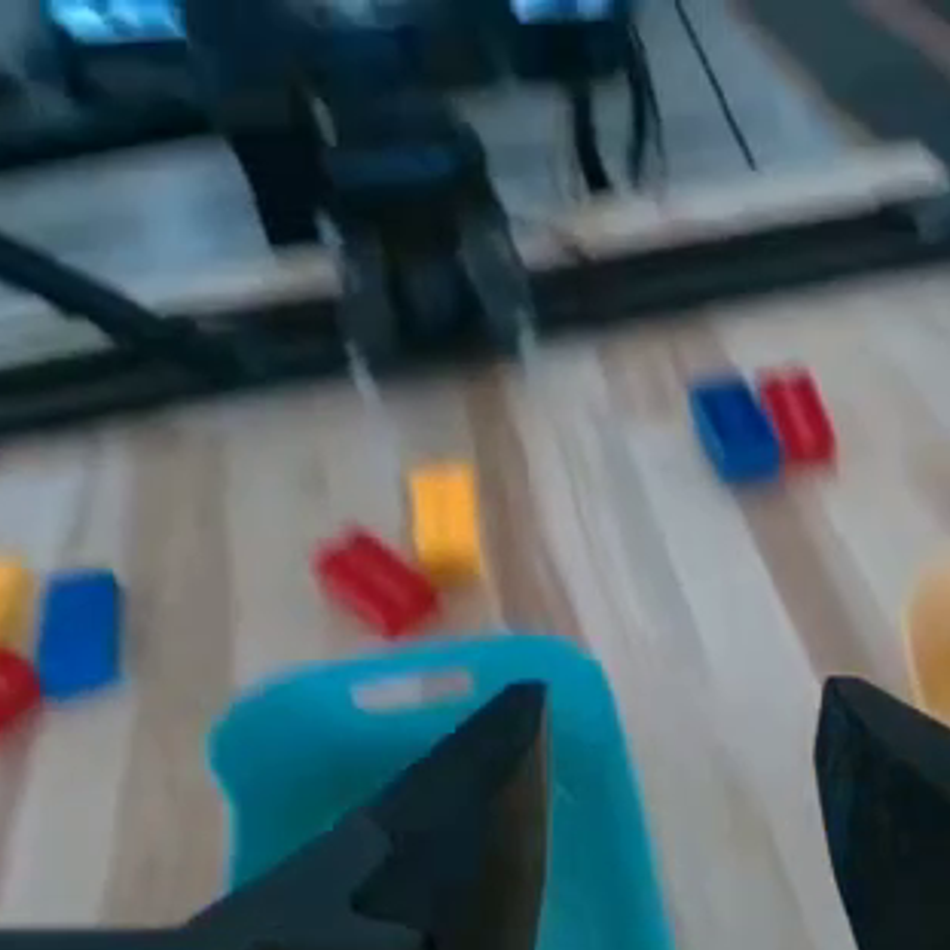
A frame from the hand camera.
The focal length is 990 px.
With only rightward moves allowed in the camera's view, which of the red block at pixel (x=377, y=584) or the blue block at pixel (x=77, y=652) should be moved to close the gap between them? Answer in JSON.
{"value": "the blue block"}

Would turning the camera to the right make the blue block at pixel (x=77, y=652) drift toward the edge of the frame? Answer in JSON.
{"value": "yes"}

Scanning this image left to right, as in English, would you reach the teal bin at pixel (x=322, y=734) after or before the centre? Answer in JSON.
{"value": "before"}

With columns numbered from the right edge, is the column shift that would bring the teal bin at pixel (x=322, y=734) to the centre positive or negative? Answer in JSON.
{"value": "negative"}

